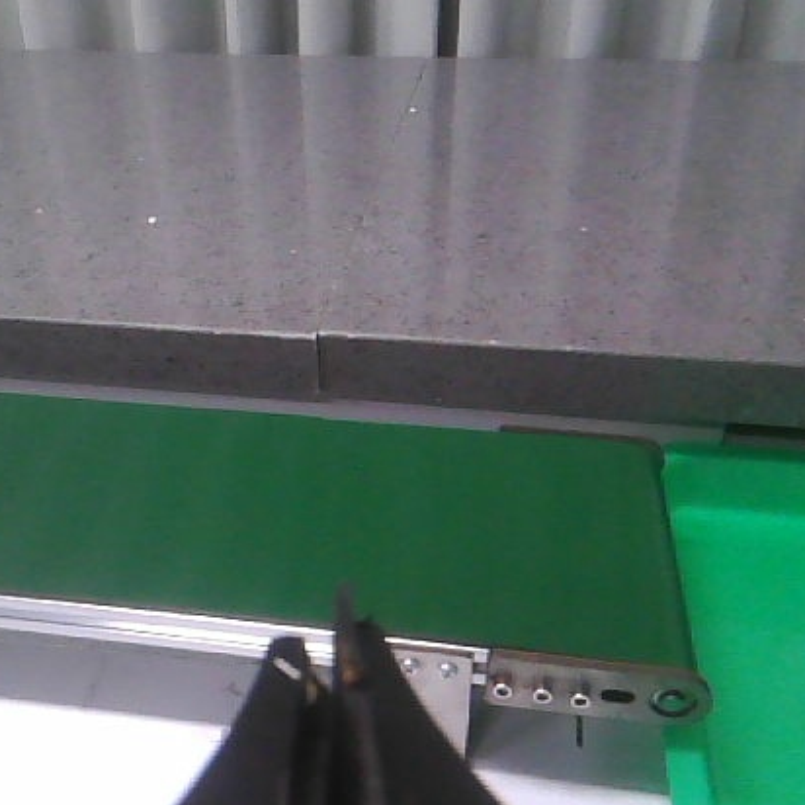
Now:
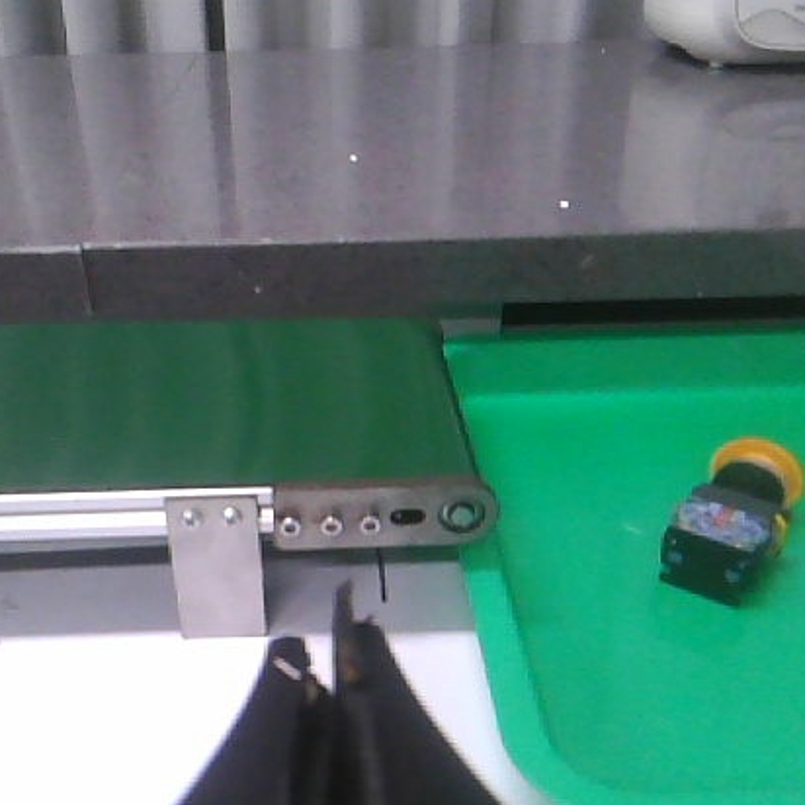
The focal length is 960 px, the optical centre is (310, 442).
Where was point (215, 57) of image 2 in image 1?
[444, 67]
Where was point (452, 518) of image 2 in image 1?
[662, 704]
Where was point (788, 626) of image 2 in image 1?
out of view
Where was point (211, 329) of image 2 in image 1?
[434, 439]
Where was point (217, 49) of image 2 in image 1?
[447, 55]
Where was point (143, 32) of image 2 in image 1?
[374, 25]
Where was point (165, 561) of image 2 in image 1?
hidden
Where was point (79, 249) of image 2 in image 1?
[314, 336]
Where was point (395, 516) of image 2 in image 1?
[605, 695]
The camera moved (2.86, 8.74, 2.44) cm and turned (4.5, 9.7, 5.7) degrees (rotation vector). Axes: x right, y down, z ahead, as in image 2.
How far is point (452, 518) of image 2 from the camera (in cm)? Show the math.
Match in image 1: (662, 704)
Lens distortion: small
Corrected for the turn = (662, 704) rotated by (-4.5, -9.7, -5.7) degrees = (520, 744)
Disparity in y = 744 - 518 = 226 px
Pixels from centre = 744 - 442 = 302 px
Depth = (focal length * move down - pixels from centre * move ahead) / disparity = (960 * 8.74 - 302 * 2.44) / 226 = (8390.4 - 736.88) / 226 = 7653.52 / 226 = 33.9 cm
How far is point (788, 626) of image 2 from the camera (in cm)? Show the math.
Match in image 1: out of view, so can't triangulate
Depth by eye ≈ 37.2 cm
